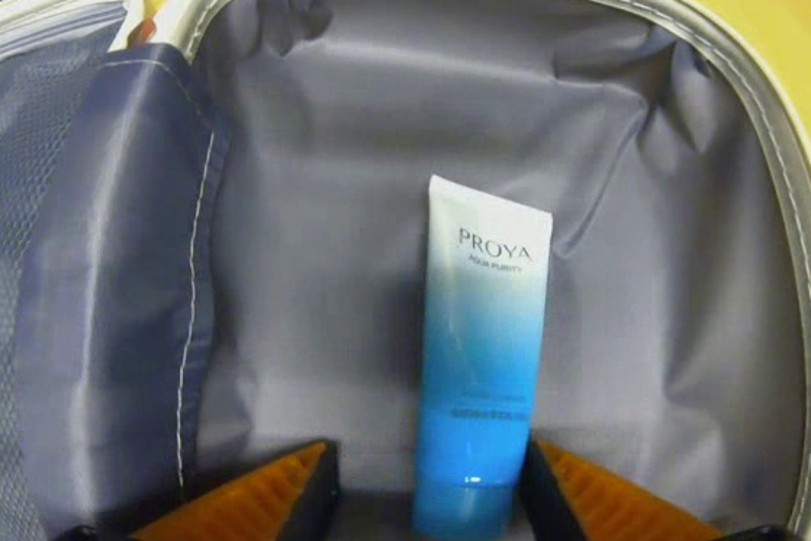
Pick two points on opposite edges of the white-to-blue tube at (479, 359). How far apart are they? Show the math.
Physical size ≈ 3.6 cm
Opposite edges: (423, 358), (539, 362)
Apparent size = √((539 − 423)² + (362 − 358)²) = 116 px
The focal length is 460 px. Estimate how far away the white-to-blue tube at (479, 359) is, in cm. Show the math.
Distance from the camera = focal length × physical size / apparent size = 460 × 3.6 / 116 = 14.3 cm
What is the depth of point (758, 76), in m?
0.127
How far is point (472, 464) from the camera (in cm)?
12.8
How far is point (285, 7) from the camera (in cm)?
13.8
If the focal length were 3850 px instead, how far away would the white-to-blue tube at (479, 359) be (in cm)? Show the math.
Distance from the camera = focal length × physical size / apparent size = 3850 × 3.6 / 116 = 119.5 cm
